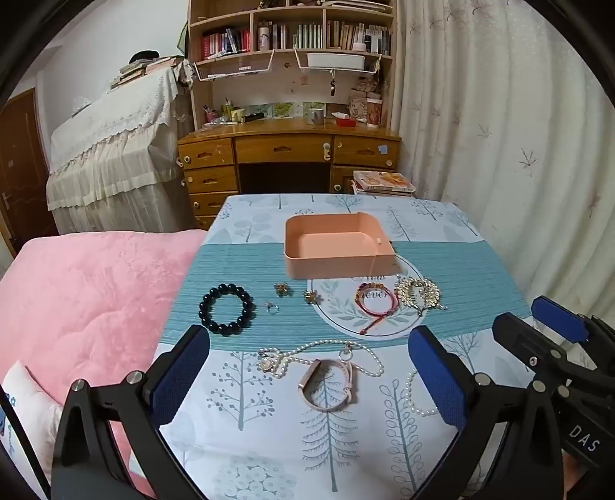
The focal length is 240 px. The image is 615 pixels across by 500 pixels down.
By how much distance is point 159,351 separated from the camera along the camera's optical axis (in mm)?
282

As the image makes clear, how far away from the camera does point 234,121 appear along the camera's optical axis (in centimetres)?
128.9

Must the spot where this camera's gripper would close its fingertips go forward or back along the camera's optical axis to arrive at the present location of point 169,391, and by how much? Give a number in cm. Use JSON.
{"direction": "back", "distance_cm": 6.6}

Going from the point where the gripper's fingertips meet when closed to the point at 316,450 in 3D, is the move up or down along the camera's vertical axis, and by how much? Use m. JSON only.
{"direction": "down", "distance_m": 0.172}

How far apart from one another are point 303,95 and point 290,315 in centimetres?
154.4

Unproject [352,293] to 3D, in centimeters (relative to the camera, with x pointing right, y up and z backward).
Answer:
(7.3, -5.1, -36.8)

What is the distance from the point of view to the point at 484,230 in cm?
48.9

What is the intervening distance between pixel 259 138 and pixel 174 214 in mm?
701

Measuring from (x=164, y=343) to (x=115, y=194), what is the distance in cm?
140.2

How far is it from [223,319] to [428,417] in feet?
1.030

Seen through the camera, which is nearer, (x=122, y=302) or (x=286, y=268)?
(x=286, y=268)

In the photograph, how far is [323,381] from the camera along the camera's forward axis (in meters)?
0.263

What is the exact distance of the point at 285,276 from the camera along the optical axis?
39.6cm

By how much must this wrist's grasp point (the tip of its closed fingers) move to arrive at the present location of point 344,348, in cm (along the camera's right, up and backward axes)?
(5.0, -8.1, -16.5)

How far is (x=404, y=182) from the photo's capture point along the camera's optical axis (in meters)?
0.948

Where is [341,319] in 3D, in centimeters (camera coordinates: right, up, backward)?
(5.1, -8.4, -33.2)

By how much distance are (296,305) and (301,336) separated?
2.15 inches

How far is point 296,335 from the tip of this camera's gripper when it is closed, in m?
0.195

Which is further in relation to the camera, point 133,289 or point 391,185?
point 391,185

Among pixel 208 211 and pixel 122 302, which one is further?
pixel 208 211

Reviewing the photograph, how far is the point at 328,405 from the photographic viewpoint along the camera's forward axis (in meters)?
0.240

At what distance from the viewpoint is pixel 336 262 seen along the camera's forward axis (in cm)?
36.8

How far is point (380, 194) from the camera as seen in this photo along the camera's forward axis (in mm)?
936

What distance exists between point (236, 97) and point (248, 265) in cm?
149.7

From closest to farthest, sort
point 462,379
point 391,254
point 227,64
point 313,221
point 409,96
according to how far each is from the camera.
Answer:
point 462,379
point 391,254
point 313,221
point 409,96
point 227,64

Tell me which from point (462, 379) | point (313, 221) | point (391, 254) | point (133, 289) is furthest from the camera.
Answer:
point (133, 289)

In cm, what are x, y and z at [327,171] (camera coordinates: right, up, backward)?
(11.9, 51.0, -127.9)
